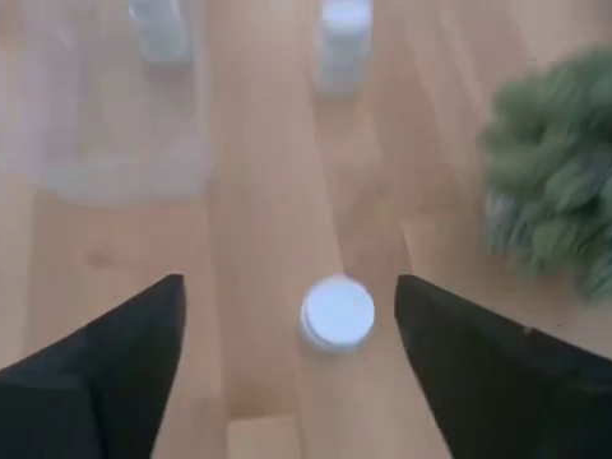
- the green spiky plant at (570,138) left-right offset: 15 centimetres to the right.
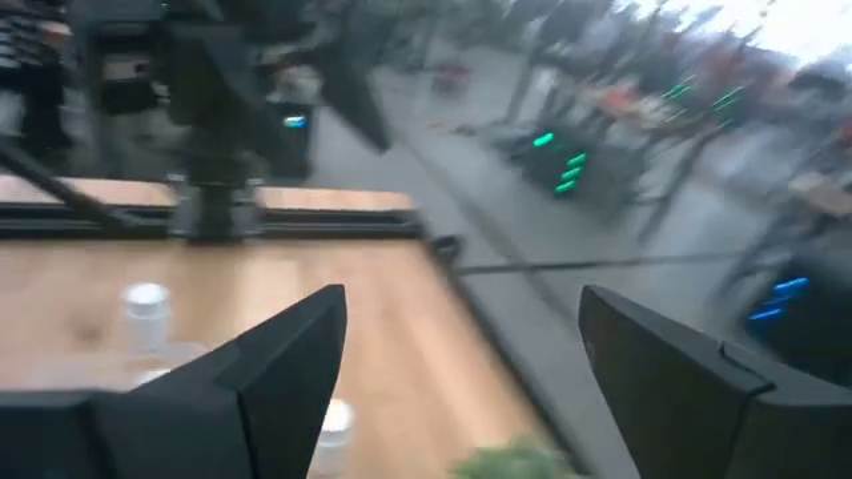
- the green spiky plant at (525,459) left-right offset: 7 centimetres to the right.
